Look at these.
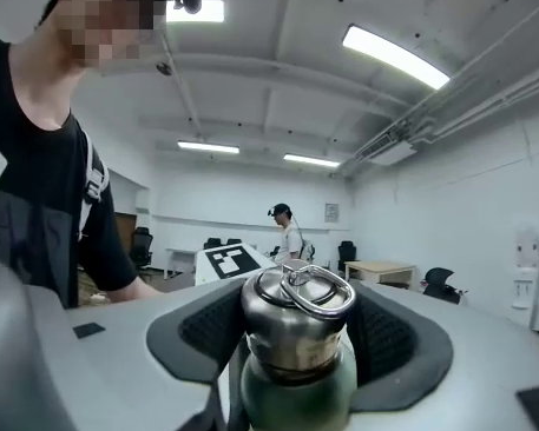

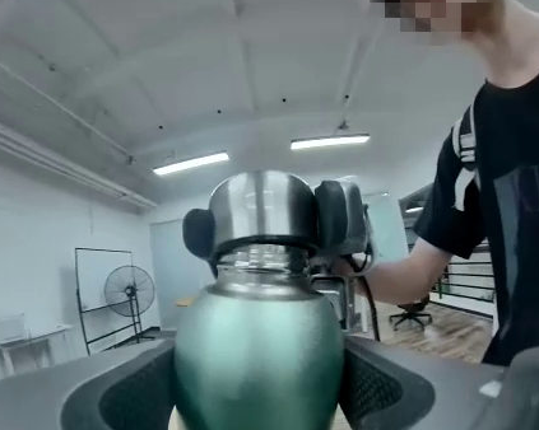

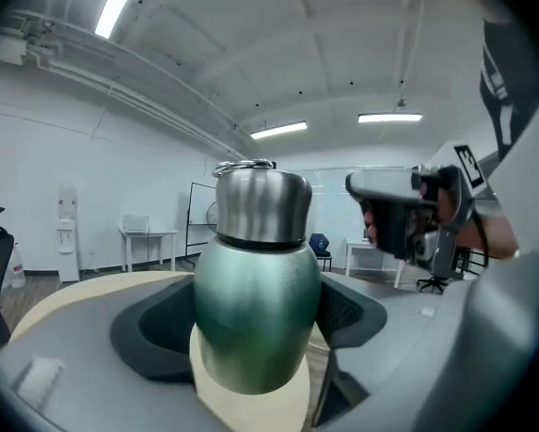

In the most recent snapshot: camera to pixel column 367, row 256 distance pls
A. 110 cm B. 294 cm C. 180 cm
B

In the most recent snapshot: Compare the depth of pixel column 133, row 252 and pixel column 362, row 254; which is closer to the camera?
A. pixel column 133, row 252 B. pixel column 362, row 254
A

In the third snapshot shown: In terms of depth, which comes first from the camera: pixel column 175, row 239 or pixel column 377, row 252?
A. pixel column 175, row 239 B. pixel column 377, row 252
A

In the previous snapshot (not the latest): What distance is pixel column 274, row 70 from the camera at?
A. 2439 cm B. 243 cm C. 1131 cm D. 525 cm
B

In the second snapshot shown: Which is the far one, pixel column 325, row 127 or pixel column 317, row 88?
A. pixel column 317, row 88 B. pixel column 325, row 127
B

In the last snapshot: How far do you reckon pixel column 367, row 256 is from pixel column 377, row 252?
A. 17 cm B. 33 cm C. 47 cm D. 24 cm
D

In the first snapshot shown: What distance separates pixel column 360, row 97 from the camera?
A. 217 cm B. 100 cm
A

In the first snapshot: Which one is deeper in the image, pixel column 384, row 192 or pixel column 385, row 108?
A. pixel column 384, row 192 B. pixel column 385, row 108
A

